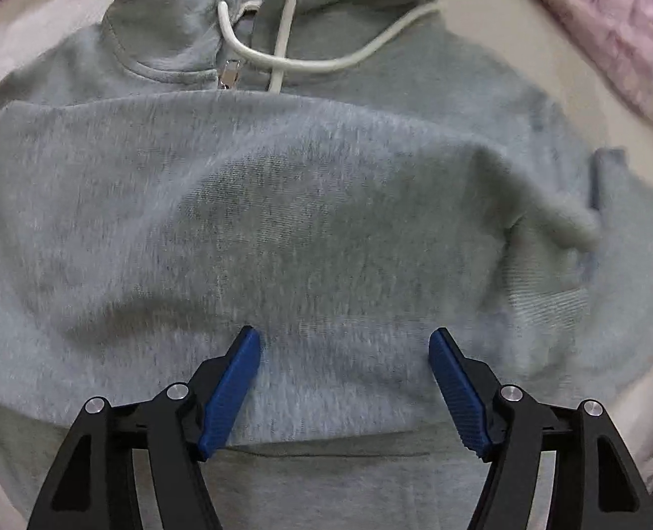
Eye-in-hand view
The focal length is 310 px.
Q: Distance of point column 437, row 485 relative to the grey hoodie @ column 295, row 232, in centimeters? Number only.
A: 14.4
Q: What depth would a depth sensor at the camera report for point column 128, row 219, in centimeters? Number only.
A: 11.1
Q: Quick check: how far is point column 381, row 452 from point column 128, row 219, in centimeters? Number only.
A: 15.0
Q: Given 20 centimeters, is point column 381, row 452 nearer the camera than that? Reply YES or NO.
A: YES.
